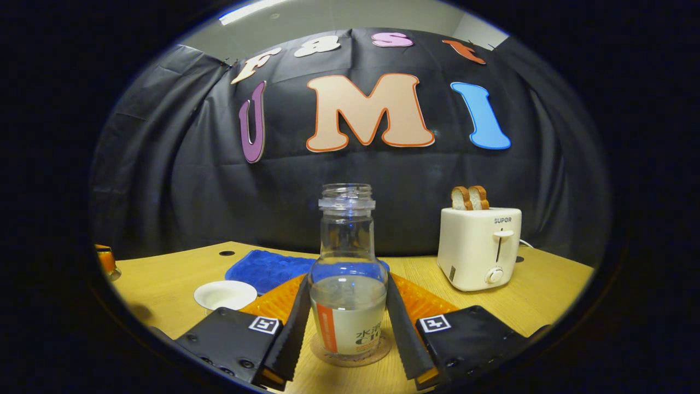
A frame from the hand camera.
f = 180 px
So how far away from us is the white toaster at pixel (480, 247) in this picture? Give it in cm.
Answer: 22.1 cm, roughly.
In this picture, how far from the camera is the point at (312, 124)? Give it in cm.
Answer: 49.3 cm or so.
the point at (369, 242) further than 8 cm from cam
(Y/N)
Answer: Y
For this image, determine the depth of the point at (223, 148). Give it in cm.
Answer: Approximately 56.3 cm.
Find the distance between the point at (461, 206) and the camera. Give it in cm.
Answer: The depth is 31.7 cm.
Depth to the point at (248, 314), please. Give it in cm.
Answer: Somewhere near 6.3 cm.
